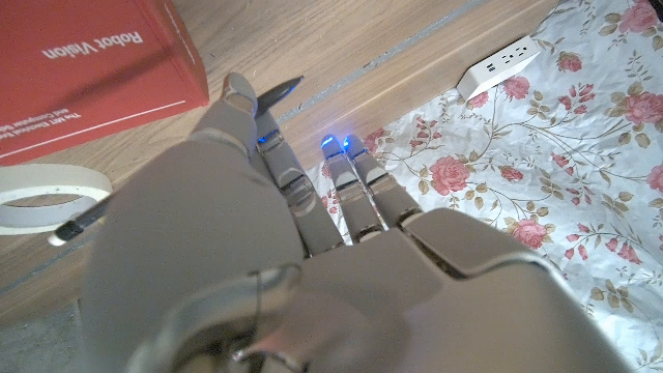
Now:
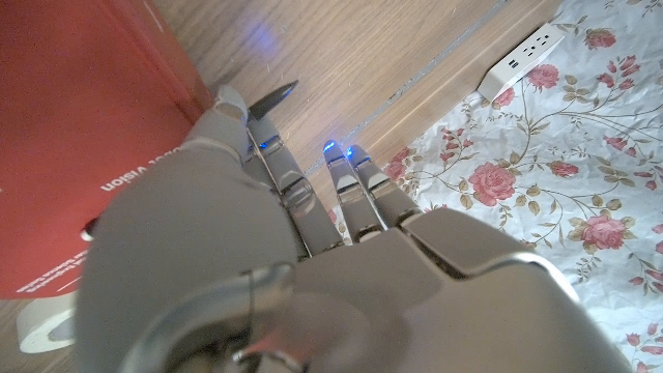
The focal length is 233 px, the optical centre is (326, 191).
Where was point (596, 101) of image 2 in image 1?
[553, 119]
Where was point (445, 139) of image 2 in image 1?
[418, 127]
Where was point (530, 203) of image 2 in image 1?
[477, 198]
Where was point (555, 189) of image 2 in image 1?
[500, 190]
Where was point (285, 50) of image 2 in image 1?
out of view
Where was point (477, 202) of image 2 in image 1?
[432, 189]
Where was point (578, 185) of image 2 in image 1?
[519, 190]
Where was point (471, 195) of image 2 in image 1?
[429, 182]
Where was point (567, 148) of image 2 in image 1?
[519, 157]
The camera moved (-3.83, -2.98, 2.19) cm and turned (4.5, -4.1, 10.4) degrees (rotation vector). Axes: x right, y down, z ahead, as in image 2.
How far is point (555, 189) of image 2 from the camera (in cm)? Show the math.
Same point in image 1: (500, 190)
Lens distortion: small
Without the rotation = (500, 190) rotated by (-4.5, 4.1, -10.4) degrees = (525, 174)
Shift in x = 525 - 555 = -30 px
Pixels from centre = 525 - 326 = 199 px
Depth = (focal length × move right - pixels from centre × move ahead) / shift = (233 × (-3.83) - 199 × 2.19) / (-30) = (-892.39 - 435.81) / (-30) = -1328.2 / (-30) = 44.3 cm
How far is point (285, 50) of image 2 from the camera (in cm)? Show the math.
Same point in image 1: out of view, so can't triangulate
Depth by eye ≈ 16.9 cm
